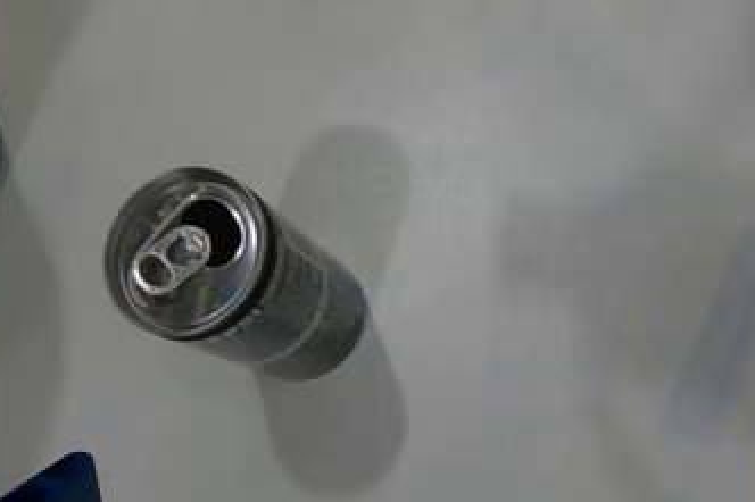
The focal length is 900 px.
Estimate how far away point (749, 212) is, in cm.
34.1
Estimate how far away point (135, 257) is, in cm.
26.9
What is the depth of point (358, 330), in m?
0.353
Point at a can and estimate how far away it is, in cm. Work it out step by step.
Pixel: (230, 271)
Edge pixels: (204, 348), (272, 212)
Span in pixels = √((272 - 204)² + (348 - 212)²) = 152 px
Physical span ≈ 4.6 cm
Depth = focal length × physical span / span in pixels = 900 × 4.6 / 152 = 27.2 cm
